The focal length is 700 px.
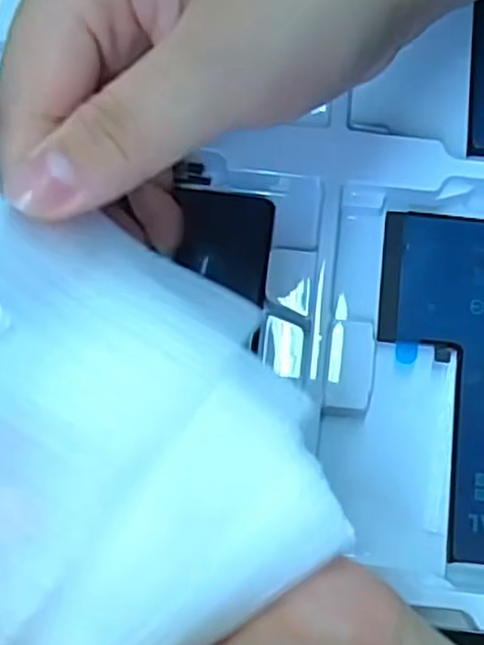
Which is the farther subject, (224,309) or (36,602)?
(224,309)

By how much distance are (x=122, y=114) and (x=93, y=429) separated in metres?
0.067

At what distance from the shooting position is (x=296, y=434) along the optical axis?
5.96 inches

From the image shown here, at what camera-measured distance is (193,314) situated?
0.167 metres

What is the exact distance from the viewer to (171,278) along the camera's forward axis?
17.2 centimetres

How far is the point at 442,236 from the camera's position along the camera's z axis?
225mm

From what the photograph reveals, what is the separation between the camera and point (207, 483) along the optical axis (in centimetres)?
14.3

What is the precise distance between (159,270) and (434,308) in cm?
9.4

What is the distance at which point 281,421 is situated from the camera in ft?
0.501

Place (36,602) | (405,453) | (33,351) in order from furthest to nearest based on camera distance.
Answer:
(405,453)
(33,351)
(36,602)

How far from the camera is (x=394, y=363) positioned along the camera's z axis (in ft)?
0.715

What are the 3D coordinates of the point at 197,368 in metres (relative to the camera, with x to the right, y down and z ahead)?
(-0.009, 0.011, 0.157)

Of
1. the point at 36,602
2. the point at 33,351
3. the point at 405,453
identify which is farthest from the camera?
the point at 405,453

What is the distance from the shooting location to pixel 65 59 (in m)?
0.163

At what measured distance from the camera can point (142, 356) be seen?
0.156 meters

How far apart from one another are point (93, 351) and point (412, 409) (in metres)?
0.108

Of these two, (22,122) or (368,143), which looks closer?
(22,122)

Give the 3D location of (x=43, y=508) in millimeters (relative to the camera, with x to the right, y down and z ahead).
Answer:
(-36, 35, 131)

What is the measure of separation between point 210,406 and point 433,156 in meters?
0.125

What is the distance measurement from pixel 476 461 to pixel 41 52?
15.8 cm

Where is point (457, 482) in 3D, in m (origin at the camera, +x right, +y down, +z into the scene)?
(0.066, 0.049, 0.204)

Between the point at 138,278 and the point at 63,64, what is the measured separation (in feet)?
0.161
